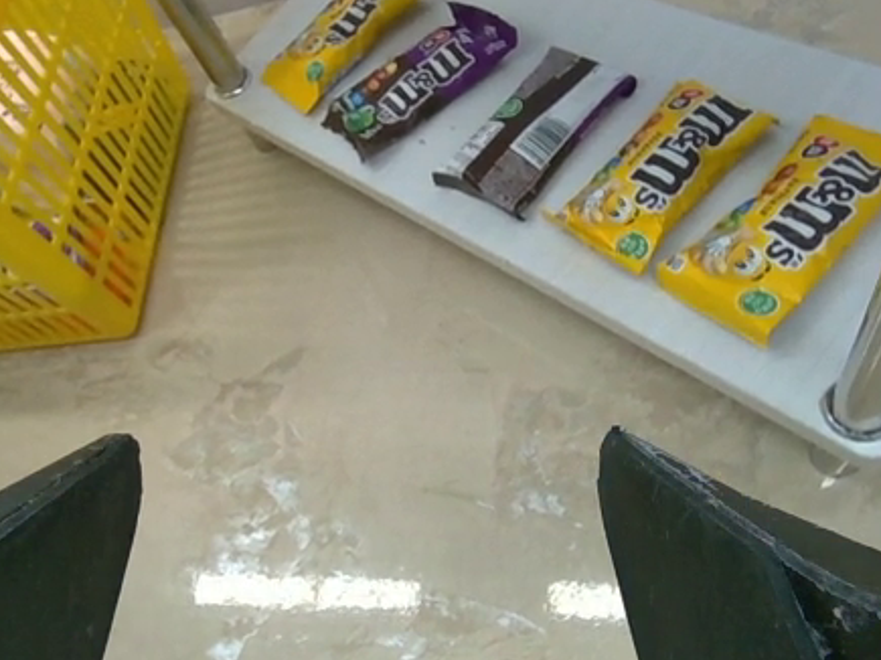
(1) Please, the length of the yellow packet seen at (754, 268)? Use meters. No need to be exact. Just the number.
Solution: 0.12
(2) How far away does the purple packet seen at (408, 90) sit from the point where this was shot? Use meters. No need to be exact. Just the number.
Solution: 0.51
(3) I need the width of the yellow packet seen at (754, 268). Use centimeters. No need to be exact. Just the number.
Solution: 5
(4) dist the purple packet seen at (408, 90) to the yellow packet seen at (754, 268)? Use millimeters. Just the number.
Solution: 242
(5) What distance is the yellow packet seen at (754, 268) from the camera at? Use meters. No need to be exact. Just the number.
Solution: 0.37
